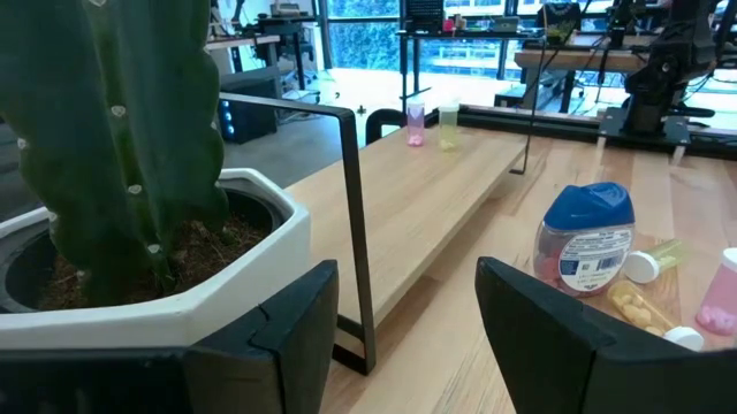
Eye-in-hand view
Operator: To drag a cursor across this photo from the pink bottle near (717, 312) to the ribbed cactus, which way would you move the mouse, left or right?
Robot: left
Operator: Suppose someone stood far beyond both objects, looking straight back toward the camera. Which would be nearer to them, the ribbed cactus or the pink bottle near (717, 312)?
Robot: the pink bottle
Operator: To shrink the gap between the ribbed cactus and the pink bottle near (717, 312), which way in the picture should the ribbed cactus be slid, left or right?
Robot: right
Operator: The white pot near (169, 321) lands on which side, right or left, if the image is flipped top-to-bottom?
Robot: left
